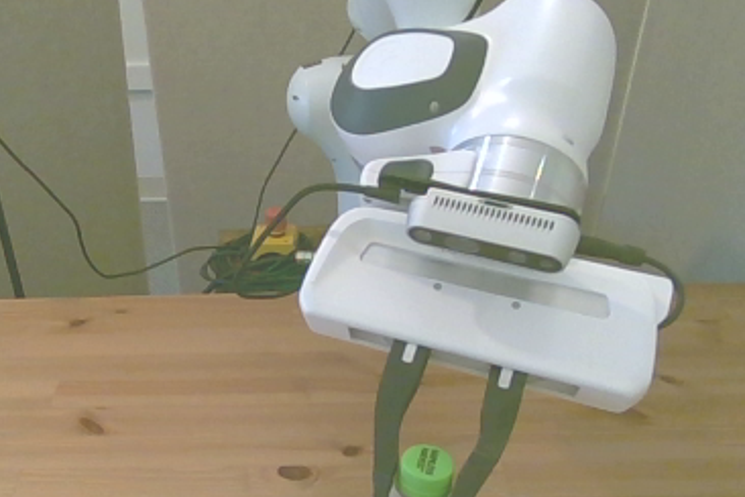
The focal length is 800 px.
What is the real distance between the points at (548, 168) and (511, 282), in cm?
6.6
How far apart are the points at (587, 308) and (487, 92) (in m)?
0.145
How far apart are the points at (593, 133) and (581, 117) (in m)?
0.016
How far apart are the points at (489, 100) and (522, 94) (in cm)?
1.9
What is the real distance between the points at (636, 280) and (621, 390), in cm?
6.4
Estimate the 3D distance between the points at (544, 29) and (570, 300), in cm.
16.8
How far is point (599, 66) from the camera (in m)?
0.474
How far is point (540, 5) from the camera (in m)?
0.489
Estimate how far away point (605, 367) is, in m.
0.425
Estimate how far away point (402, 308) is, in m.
0.460
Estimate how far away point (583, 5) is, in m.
0.483
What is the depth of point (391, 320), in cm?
45.9
